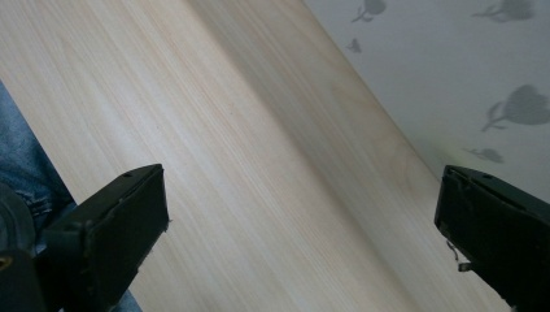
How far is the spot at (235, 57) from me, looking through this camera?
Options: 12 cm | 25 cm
25 cm
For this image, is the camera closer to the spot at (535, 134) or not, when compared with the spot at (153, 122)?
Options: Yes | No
Yes
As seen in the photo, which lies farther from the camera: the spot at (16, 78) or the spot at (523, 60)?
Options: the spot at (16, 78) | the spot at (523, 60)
the spot at (16, 78)
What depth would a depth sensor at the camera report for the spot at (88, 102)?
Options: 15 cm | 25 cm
25 cm
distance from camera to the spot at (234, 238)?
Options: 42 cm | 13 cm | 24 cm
24 cm
